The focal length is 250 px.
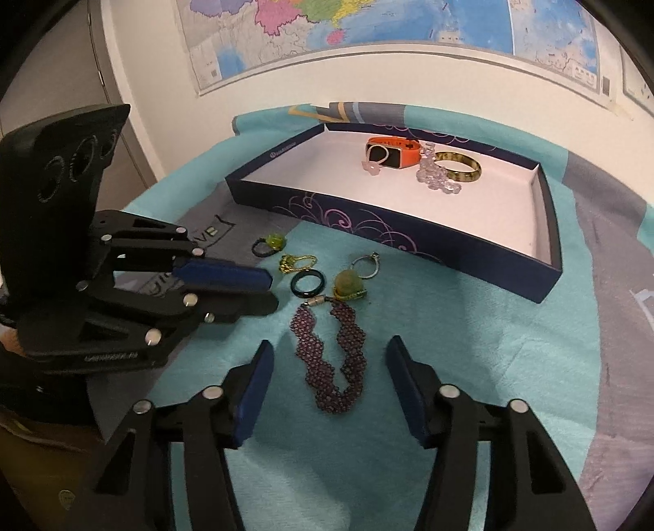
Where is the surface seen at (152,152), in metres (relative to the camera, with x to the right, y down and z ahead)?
(-0.939, -0.698, 0.960)

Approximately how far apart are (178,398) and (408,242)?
176 millimetres

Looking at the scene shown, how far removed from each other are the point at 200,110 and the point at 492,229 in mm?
827

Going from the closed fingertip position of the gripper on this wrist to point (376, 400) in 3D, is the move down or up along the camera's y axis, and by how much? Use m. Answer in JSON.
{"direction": "down", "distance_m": 0.019}

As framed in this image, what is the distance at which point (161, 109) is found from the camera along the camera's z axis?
669 millimetres

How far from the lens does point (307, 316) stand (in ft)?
0.476

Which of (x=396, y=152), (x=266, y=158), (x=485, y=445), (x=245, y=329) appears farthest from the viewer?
(x=266, y=158)

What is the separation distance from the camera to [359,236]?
182 mm

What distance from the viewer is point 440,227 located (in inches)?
5.22

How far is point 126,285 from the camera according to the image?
0.649 ft

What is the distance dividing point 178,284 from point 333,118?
1.241 ft

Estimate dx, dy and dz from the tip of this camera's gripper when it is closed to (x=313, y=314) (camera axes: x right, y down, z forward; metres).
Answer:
(-0.010, -0.018, 0.017)

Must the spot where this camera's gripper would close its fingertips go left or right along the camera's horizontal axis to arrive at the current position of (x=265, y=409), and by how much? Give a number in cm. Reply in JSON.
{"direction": "left", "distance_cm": 3.3}

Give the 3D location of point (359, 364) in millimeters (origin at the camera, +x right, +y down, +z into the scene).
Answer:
(16, 41, 121)

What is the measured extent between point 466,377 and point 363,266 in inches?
3.71

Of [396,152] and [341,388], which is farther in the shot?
[396,152]

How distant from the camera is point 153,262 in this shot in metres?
0.130

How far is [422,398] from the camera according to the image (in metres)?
0.074

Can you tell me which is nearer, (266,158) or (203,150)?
(266,158)

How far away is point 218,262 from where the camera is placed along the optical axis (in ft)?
0.455

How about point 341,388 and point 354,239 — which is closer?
point 341,388

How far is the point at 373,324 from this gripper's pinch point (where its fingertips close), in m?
0.028

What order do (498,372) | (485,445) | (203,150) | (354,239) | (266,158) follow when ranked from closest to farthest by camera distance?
(485,445) < (498,372) < (354,239) < (266,158) < (203,150)

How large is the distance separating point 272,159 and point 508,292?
27.5 centimetres

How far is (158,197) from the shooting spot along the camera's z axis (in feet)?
1.089

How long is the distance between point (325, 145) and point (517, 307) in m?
0.310

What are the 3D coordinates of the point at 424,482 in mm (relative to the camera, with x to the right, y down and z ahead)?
(42, 87, 77)
